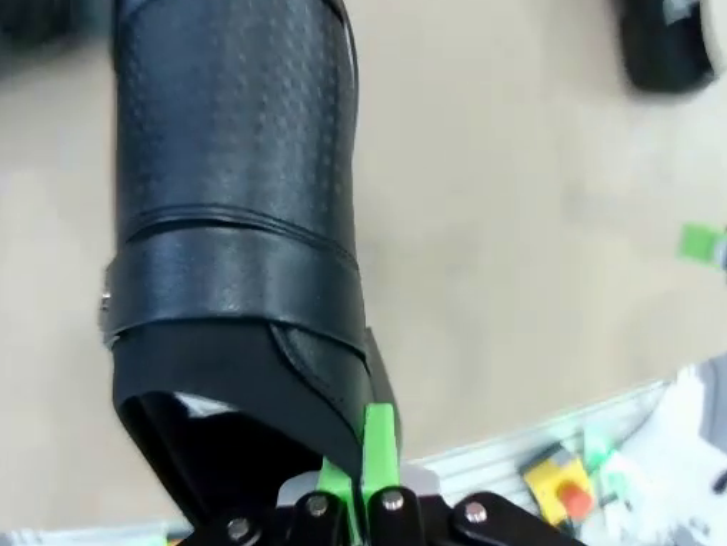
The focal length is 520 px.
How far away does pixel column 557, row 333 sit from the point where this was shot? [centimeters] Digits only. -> 47.7
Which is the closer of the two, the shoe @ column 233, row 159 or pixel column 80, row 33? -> shoe @ column 233, row 159
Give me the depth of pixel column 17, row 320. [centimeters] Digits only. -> 37.0
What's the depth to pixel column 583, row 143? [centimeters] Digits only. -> 44.6
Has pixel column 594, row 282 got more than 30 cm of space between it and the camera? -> Yes.
